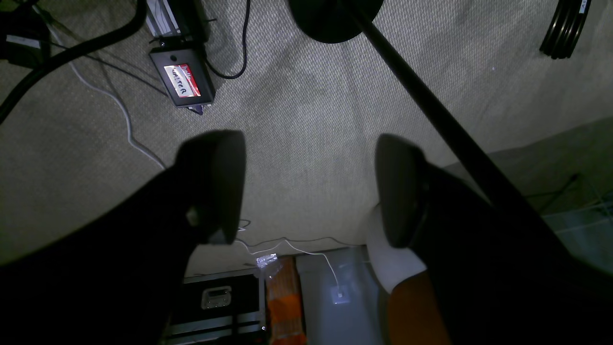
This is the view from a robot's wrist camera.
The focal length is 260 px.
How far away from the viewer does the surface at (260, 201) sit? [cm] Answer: 105.6
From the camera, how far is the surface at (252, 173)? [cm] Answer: 93.2
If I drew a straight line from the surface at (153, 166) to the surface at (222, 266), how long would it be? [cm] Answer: 78.1
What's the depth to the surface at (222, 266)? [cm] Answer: 142.2
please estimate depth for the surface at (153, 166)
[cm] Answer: 84.5
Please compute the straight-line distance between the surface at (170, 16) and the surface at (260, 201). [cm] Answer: 69.8
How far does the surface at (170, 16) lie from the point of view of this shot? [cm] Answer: 49.7
